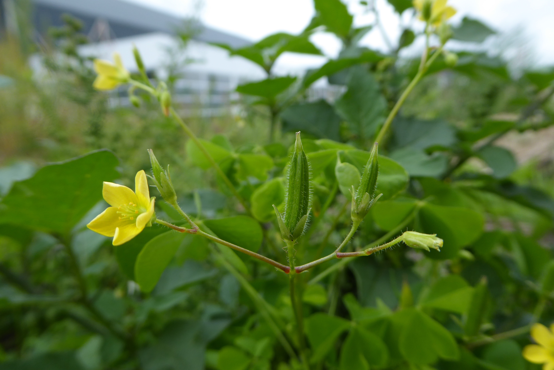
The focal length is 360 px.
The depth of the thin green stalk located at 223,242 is 5.2 centimetres.
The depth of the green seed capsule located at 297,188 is 5.1 centimetres.
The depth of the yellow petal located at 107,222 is 5.5 centimetres.
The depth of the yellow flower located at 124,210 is 5.7 centimetres.
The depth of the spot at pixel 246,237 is 7.1 centimetres.
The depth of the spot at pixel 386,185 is 6.6 centimetres.
